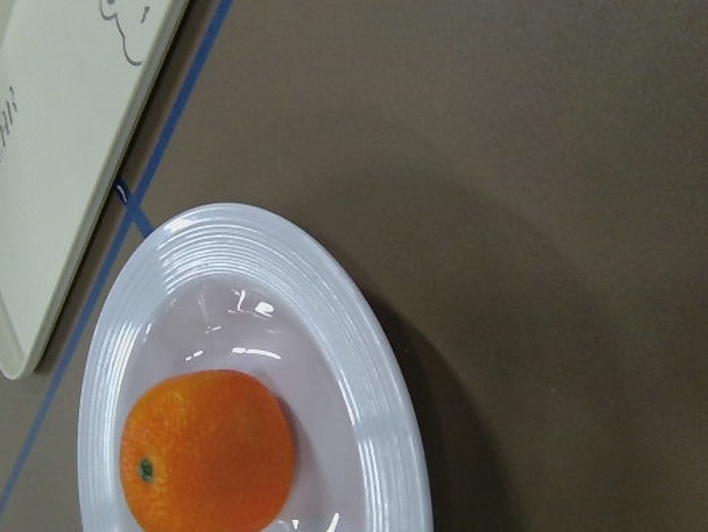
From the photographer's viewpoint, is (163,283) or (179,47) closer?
(163,283)

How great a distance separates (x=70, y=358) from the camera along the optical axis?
367mm

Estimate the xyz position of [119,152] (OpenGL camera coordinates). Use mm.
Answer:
(-125, 61, -332)

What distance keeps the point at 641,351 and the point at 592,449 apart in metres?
0.029

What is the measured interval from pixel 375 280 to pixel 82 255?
0.721 ft

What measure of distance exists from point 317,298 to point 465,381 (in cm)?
5.2

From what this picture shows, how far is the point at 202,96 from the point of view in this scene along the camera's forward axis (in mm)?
294

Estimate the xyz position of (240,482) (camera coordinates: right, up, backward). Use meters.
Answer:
(-0.039, -0.074, -0.212)

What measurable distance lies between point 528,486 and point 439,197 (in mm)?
91

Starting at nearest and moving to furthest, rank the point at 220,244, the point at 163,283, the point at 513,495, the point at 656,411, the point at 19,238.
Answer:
1. the point at 656,411
2. the point at 513,495
3. the point at 220,244
4. the point at 163,283
5. the point at 19,238

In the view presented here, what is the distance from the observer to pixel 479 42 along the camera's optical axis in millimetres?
200

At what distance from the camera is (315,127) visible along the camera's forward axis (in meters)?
0.244

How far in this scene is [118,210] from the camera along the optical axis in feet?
1.111

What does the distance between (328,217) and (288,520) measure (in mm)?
112

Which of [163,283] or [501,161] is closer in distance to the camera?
[501,161]

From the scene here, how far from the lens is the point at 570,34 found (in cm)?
18.1

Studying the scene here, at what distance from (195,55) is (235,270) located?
5.07 inches

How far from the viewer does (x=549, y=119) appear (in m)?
0.184

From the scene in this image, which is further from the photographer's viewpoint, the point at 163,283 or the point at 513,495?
the point at 163,283

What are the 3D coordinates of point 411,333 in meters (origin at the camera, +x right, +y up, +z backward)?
(0.019, -0.022, -0.208)

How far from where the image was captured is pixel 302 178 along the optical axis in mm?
247

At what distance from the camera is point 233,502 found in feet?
0.694

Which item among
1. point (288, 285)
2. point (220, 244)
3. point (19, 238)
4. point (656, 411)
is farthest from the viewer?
point (19, 238)
